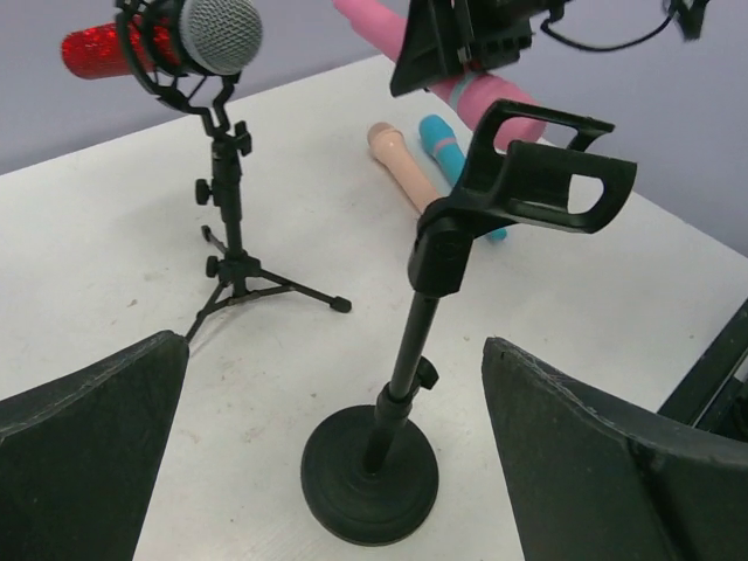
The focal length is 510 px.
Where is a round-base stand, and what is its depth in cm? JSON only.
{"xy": [371, 507], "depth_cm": 39.8}
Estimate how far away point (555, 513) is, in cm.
9.6
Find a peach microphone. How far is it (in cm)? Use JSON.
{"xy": [387, 146], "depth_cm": 68.2}
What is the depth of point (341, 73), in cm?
87.6
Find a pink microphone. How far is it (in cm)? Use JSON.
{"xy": [470, 92], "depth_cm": 38.8}
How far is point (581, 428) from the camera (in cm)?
8.5
